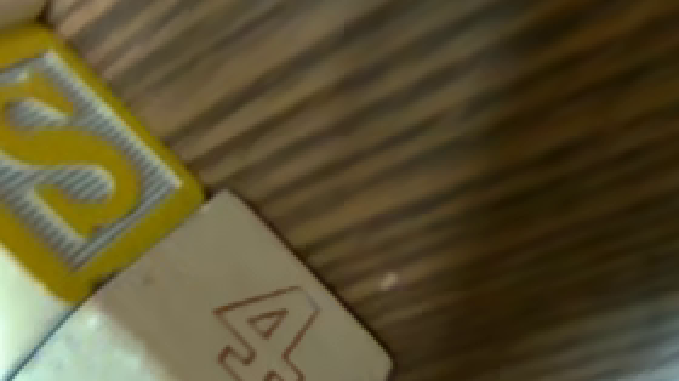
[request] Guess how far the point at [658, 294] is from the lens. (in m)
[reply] 0.09
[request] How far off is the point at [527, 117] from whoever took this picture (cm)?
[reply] 8
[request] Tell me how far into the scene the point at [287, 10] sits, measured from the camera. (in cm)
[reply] 9
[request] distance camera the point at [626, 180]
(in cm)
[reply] 8
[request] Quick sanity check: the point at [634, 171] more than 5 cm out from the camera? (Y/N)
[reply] Y
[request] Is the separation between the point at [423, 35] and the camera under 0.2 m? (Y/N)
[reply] Y
